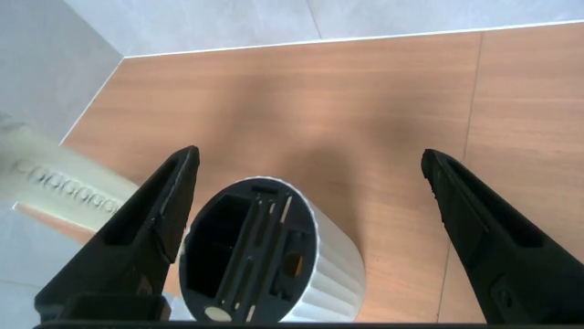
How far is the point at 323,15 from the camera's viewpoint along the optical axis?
573 mm

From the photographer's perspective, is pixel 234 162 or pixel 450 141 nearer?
pixel 450 141

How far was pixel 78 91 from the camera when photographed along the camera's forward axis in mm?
932

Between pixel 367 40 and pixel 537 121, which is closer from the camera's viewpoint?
pixel 537 121

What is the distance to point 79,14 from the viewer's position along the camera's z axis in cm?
87.3

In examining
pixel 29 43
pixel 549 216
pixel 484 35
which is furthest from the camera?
pixel 29 43

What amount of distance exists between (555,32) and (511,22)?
58 mm

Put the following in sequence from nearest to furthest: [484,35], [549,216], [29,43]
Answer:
[549,216], [484,35], [29,43]

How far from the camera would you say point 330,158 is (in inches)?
20.94

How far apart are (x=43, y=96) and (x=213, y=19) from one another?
1.904ft

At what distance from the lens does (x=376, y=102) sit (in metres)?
0.527

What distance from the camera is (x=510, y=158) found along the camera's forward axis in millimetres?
412

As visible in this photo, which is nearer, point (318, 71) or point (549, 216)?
point (549, 216)

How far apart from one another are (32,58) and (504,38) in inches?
43.88

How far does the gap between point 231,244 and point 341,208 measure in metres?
0.228

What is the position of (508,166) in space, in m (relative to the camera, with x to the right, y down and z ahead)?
(0.301, 0.004, 0.409)

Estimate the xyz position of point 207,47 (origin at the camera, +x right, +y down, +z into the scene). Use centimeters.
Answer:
(-21.6, -30.7, 78.5)

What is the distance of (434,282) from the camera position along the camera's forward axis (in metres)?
0.380

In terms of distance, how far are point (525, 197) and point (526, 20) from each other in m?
0.278

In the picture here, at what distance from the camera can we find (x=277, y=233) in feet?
0.904

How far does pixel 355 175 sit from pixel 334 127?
0.346 ft

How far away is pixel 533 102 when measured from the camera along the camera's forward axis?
42.3 cm

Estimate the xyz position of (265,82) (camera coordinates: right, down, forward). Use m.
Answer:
(-0.054, -0.178, 0.658)
